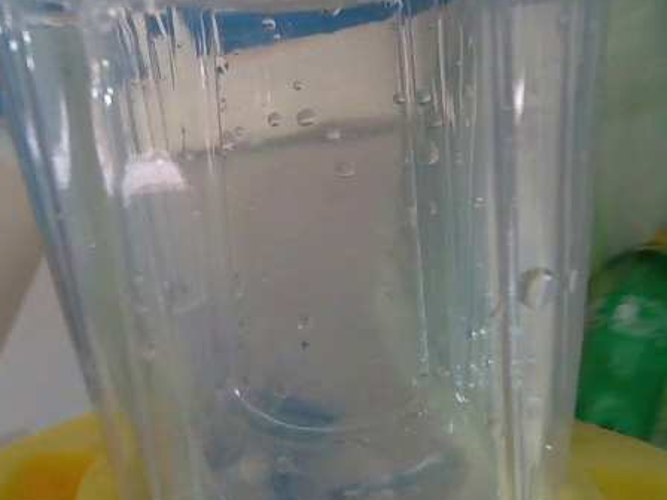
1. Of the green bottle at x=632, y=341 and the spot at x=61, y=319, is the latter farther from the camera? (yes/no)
yes
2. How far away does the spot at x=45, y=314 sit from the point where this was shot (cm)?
77.6 cm
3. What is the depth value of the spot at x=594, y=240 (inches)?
16.9 in
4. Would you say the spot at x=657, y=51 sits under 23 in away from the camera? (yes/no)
yes
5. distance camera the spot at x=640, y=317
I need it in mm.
382 mm
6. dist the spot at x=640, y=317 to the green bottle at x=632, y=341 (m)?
0.017 m
